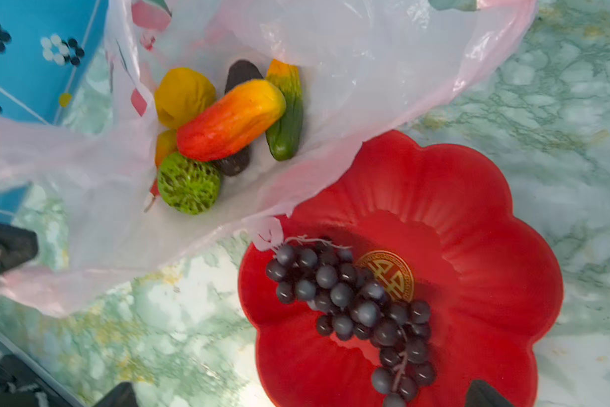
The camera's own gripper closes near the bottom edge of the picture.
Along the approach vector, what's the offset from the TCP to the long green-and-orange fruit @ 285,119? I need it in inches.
12.2
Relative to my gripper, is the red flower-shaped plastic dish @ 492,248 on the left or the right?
right
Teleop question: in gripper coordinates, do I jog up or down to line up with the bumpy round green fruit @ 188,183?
down
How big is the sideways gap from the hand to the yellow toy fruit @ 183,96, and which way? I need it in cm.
left 11.9
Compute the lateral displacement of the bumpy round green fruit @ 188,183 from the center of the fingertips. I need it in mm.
left 116
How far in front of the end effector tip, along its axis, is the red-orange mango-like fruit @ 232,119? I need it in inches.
10.9
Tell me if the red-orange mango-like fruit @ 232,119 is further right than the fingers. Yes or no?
no
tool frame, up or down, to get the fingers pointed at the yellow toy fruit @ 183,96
up
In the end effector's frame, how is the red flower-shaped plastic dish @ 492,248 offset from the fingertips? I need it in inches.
right 6.3, down 2.3 and forward 6.6
